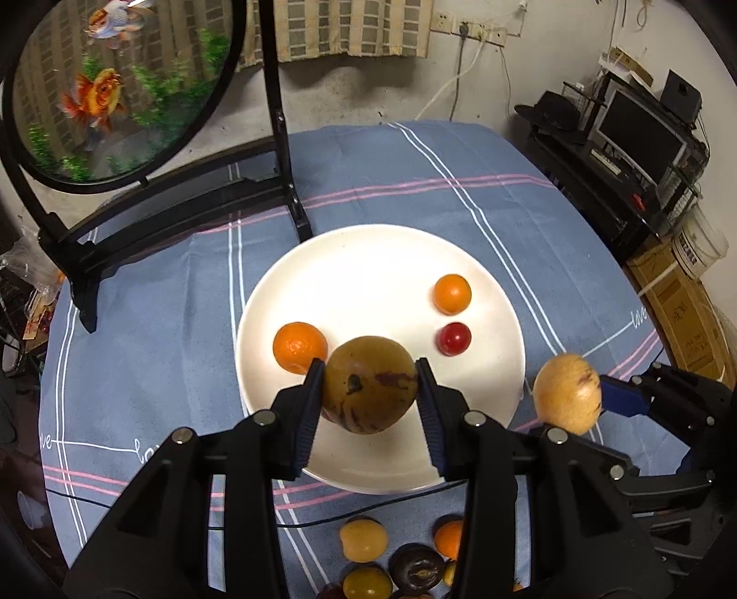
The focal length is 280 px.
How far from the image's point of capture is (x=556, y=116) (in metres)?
0.740

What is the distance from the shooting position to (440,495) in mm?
186

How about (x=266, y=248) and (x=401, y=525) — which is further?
(x=266, y=248)

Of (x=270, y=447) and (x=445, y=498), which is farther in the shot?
(x=445, y=498)

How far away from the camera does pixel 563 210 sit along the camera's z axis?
1.226 feet

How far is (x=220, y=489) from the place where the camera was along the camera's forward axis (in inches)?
6.91

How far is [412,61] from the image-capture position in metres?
0.718

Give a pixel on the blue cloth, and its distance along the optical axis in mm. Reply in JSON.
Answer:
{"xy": [414, 184], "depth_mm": 368}

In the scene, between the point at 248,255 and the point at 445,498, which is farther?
the point at 248,255

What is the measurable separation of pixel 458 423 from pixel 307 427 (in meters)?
0.048

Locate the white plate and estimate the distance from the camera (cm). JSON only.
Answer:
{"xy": [368, 248], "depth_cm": 29.5}

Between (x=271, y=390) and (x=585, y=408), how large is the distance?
0.720 feet

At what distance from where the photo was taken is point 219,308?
0.881 ft

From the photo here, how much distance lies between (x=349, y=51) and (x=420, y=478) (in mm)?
872

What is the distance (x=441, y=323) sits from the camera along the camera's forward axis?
268mm

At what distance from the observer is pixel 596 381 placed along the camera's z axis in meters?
0.089

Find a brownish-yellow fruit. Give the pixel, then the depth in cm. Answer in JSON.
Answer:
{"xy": [368, 384], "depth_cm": 10.0}

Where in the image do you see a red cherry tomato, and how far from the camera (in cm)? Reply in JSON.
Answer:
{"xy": [453, 338], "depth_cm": 23.4}

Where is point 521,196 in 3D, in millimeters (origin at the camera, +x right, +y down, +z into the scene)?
(234, -145, 370)

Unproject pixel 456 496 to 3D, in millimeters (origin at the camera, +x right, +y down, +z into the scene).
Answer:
(74, 173, 184)

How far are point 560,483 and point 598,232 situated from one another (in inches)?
41.47
